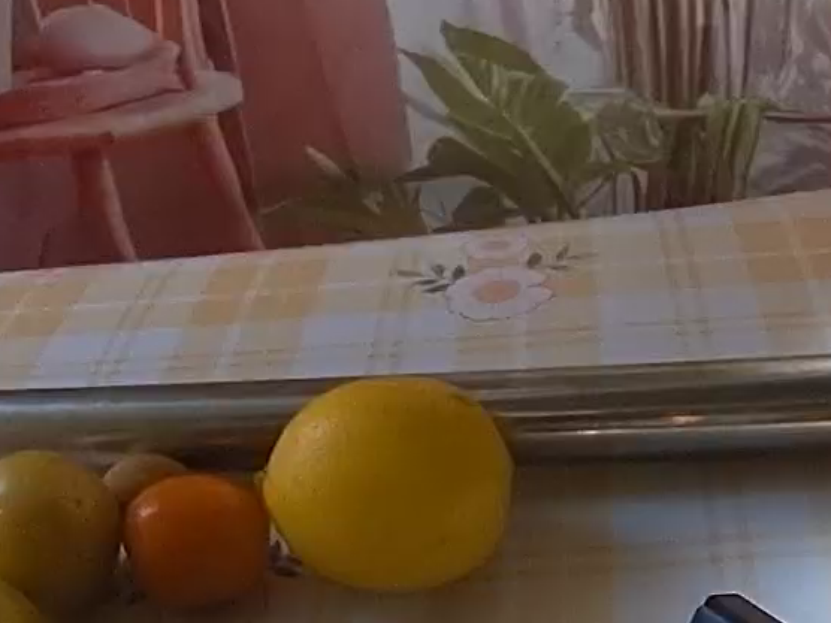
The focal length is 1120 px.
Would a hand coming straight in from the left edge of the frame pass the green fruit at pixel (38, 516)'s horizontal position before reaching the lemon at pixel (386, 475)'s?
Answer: Yes.
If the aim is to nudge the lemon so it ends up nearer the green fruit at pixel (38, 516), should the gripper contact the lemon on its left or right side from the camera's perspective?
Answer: Right.
